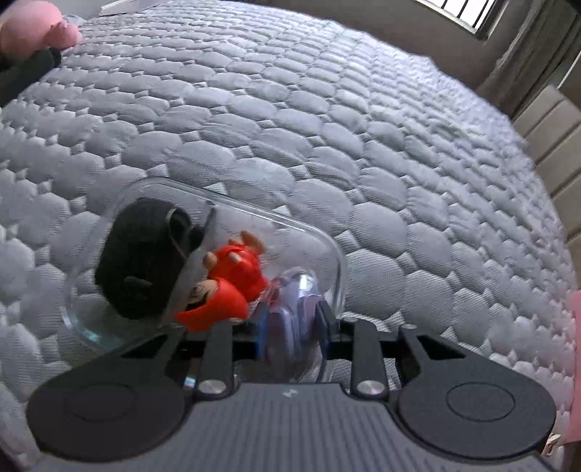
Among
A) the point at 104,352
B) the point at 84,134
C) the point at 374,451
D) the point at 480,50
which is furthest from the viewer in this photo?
the point at 480,50

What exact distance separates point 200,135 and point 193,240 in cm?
18.7

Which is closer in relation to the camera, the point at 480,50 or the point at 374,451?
the point at 374,451

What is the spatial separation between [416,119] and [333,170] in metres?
0.29

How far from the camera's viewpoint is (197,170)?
277 mm

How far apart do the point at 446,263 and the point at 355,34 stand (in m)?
0.94

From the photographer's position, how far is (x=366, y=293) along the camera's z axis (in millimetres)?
250

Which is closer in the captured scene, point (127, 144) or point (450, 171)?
point (127, 144)

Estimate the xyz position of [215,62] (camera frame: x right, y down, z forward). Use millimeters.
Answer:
(-144, -350, 422)

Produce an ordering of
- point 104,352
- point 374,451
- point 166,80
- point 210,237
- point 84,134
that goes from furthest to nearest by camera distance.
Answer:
1. point 166,80
2. point 84,134
3. point 210,237
4. point 104,352
5. point 374,451

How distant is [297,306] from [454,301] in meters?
0.23

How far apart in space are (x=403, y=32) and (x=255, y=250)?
6.327 feet

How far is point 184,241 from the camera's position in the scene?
17.4 centimetres

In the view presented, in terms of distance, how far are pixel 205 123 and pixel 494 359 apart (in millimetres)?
479

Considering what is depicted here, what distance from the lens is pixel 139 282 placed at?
6.04 inches

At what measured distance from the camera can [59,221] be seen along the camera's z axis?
20.8 centimetres

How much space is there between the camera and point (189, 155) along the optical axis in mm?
286

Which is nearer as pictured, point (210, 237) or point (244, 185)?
point (210, 237)

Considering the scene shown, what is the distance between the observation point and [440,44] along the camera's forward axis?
4.027 ft

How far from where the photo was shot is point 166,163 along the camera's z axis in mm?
273

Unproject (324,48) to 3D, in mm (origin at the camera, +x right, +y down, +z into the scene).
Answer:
(91, -525, 581)

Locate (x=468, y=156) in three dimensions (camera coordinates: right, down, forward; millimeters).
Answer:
(373, -184, 455)

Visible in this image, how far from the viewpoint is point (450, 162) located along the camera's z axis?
1.365 ft
